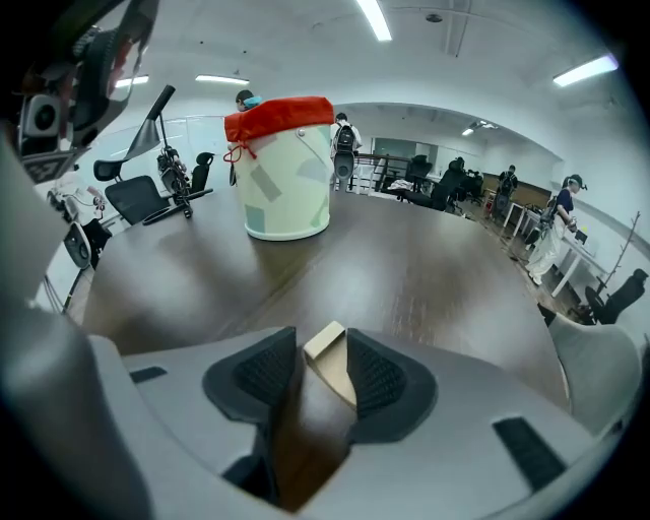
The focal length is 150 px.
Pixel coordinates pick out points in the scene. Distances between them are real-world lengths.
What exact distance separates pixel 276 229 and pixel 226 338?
0.173 meters

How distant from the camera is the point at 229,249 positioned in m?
0.236

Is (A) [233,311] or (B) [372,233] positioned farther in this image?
(B) [372,233]

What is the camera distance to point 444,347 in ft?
0.351

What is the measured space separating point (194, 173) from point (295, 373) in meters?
2.089

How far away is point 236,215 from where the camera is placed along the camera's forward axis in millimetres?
372

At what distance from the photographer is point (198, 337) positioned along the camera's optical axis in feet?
0.365

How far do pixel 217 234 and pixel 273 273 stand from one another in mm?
197

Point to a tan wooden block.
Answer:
(331, 358)

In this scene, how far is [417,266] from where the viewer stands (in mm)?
204

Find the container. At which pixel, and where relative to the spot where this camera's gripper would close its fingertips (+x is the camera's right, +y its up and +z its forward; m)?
(287,169), offset (-0.042, 0.173, 0.088)

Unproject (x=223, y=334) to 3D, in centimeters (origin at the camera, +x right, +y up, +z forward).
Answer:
(-9.2, -7.4, 11.9)

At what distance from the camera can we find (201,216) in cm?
38.4

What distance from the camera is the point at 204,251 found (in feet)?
0.757

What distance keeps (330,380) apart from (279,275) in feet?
0.431

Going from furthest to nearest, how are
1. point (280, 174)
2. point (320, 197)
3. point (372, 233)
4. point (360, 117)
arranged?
point (360, 117), point (372, 233), point (320, 197), point (280, 174)

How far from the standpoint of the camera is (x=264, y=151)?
17.5 centimetres

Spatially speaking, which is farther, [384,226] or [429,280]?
[384,226]

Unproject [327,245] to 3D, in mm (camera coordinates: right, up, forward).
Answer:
(7, 17, 247)
